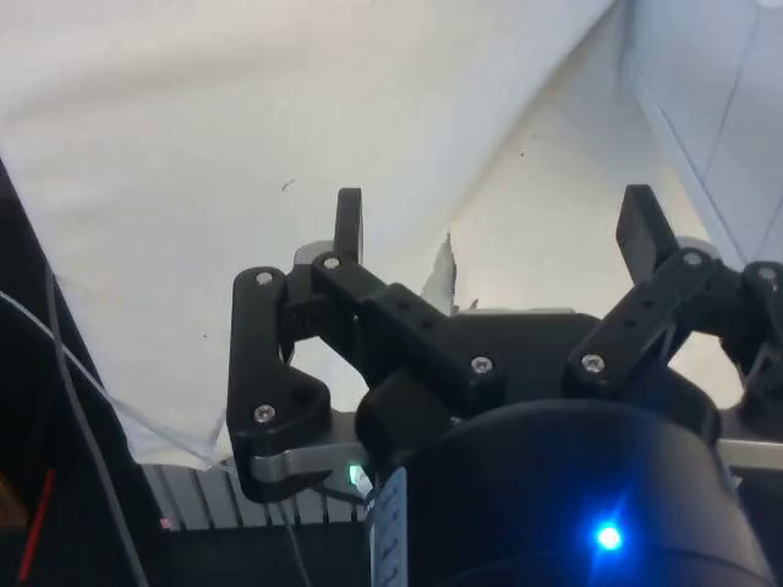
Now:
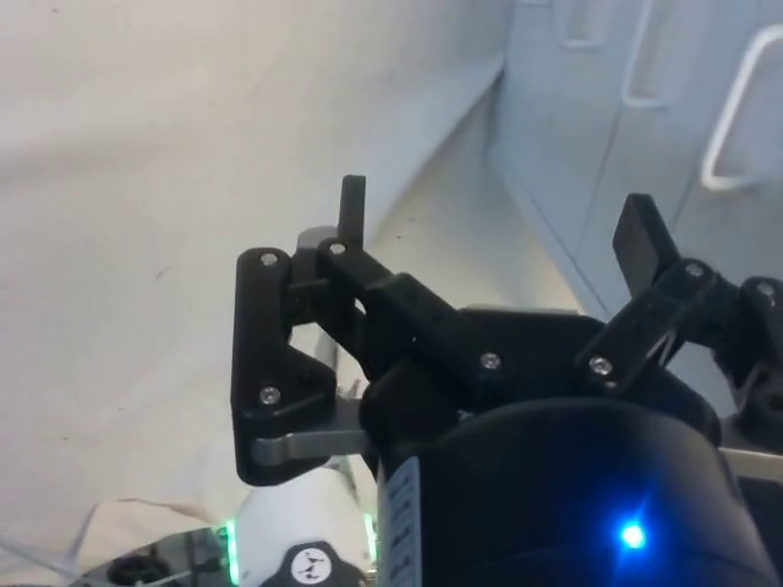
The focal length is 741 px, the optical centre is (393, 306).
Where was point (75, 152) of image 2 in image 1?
[205, 65]
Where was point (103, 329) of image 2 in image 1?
[234, 238]
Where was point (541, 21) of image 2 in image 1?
out of view
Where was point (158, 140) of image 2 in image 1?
[281, 52]
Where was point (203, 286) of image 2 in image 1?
[325, 200]
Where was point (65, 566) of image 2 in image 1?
[206, 453]
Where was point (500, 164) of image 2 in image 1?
[634, 75]
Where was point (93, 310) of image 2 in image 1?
[225, 219]
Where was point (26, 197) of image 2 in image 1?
[162, 109]
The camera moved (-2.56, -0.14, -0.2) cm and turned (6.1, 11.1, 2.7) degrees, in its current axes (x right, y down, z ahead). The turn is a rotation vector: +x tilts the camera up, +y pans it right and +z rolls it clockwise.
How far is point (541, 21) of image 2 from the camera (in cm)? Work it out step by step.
Match in image 1: out of view, so can't triangulate
Depth by eye: about 49.0 cm
